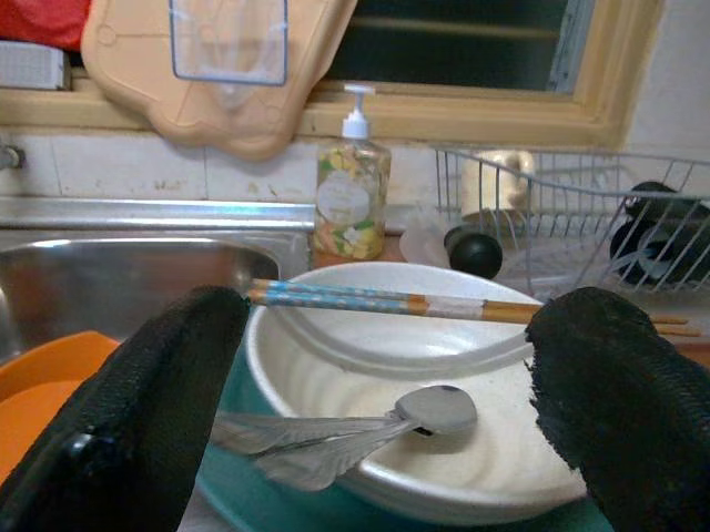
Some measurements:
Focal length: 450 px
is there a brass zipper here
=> No
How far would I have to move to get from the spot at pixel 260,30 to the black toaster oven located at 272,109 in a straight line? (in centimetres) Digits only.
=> Not visible
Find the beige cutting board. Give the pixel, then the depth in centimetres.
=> 183,106, 53.9 centimeters
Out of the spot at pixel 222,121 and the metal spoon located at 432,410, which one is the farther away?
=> spot at pixel 222,121
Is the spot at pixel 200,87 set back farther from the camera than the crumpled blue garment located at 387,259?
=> Not in the image
